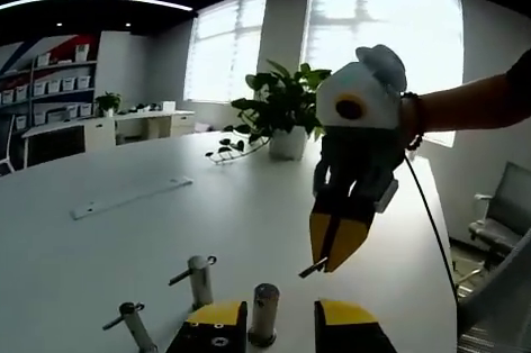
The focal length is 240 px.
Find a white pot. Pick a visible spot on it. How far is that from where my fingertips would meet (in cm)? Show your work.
Where the fingertips would meet: at (282, 309), depth ≈ 11.6 cm
White pot: at (286, 145), depth ≈ 82.5 cm
Ahead = object depth - fingertip depth = 82.5 - 11.6 = 70.9 cm
Right of the fingertips ≈ 3.3 cm
Down from the fingertips ≈ -24.3 cm
Distance = √(ahead² + right² + down²) = √(70.9² + 3.3² + (-24.3)²) = 75.0 cm
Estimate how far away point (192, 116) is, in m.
3.17
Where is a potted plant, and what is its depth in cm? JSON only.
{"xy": [108, 102], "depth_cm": 245.1}
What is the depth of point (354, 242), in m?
0.18
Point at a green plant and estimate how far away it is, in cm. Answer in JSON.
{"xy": [284, 102], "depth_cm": 75.7}
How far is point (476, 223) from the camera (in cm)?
124.9
